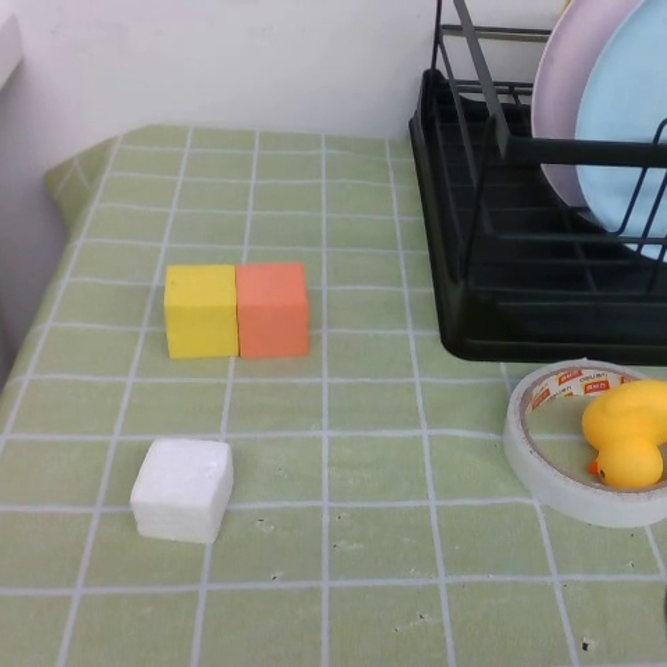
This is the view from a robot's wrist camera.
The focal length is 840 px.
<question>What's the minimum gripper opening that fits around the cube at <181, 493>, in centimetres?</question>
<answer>4.0 cm.</answer>
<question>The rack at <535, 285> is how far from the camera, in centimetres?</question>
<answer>49.8 cm.</answer>
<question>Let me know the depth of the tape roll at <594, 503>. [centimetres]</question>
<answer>37.9 cm.</answer>
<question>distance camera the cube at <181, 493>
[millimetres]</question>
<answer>349 mm.</answer>
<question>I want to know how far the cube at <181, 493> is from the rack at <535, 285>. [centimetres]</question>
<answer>24.6 cm.</answer>
